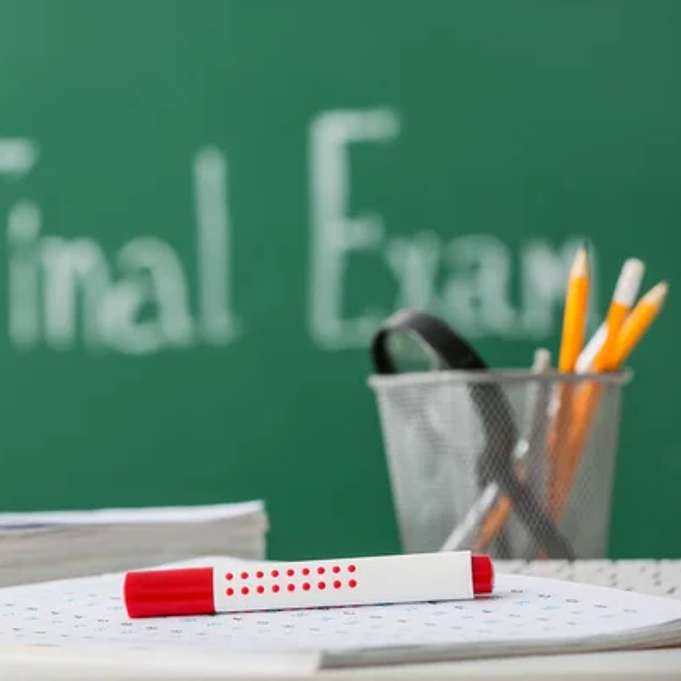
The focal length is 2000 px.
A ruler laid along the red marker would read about 0.11 m.
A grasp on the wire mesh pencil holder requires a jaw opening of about 0.08 m.
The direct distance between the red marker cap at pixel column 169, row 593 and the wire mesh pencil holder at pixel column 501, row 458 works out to 0.32 m.
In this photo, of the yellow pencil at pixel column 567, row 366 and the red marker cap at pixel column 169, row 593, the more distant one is the yellow pencil.
